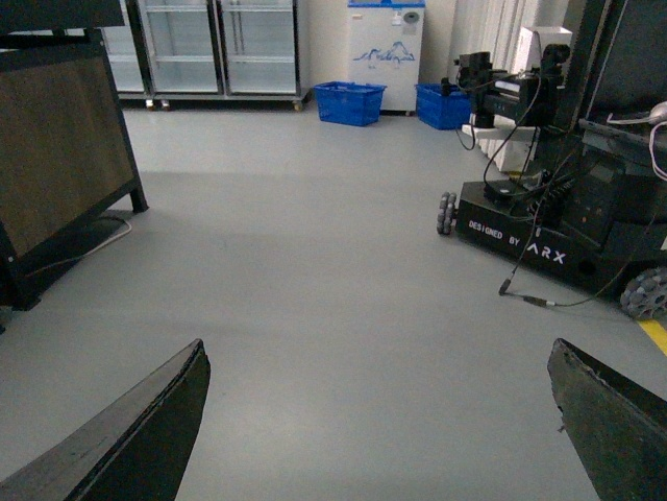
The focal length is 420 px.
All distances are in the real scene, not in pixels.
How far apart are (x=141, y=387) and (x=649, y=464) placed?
9.3 centimetres

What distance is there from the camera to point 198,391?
94 millimetres

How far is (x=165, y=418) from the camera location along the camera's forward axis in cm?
7.9

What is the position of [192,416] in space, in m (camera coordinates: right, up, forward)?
(-0.031, -0.035, 0.090)

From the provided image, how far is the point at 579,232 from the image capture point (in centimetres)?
109.5

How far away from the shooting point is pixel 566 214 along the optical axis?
3.750ft

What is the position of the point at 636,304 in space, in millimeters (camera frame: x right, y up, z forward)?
(762, -123, 1036)

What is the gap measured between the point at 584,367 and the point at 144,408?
87 mm

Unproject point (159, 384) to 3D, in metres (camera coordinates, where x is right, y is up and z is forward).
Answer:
(-0.034, -0.025, 0.080)

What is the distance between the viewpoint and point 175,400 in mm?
82

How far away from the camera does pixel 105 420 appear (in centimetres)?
7.1

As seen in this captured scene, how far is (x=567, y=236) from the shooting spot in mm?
1124

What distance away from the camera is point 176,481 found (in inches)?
3.41

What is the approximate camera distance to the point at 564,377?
92 millimetres
